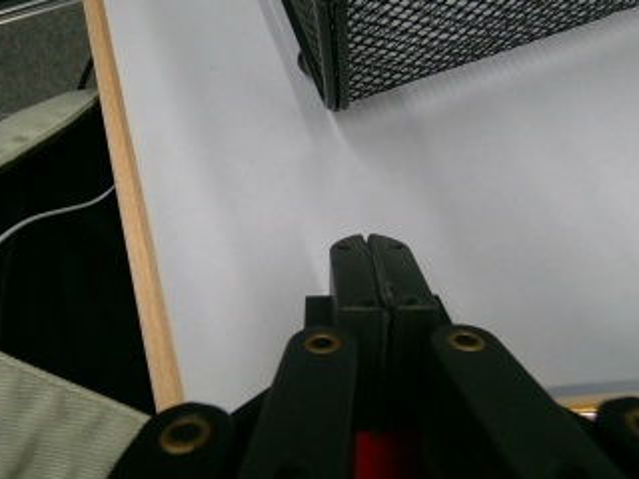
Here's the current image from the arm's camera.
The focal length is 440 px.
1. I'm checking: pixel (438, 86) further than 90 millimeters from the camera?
Yes
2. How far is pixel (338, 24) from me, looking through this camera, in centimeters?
Close to 11.5 centimeters.
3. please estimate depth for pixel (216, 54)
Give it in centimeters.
About 17.4 centimeters from the camera.
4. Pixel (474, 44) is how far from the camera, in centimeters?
Looks like 15.2 centimeters.
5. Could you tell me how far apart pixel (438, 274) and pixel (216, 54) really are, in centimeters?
approx 12.2 centimeters
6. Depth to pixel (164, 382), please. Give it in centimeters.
It's 12.4 centimeters away.
